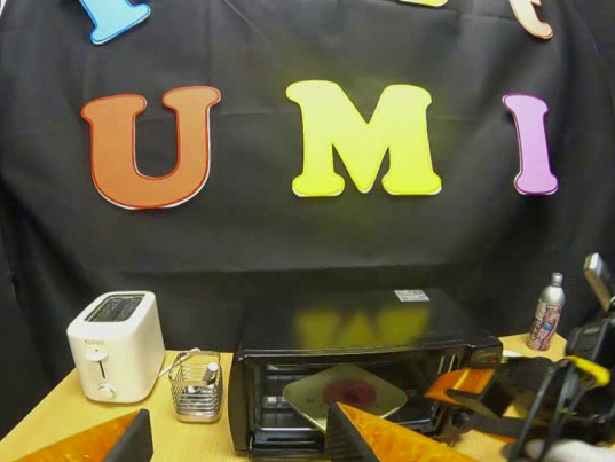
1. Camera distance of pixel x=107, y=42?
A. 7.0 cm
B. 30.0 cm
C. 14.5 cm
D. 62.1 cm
D.
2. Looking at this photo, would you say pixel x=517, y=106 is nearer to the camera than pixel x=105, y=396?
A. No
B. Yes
A.
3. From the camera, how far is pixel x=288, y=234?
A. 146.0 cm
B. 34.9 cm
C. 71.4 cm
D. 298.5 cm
C.
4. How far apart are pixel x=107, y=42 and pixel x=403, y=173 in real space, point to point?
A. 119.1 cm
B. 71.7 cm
B.
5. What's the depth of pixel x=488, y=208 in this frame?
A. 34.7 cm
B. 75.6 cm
B.
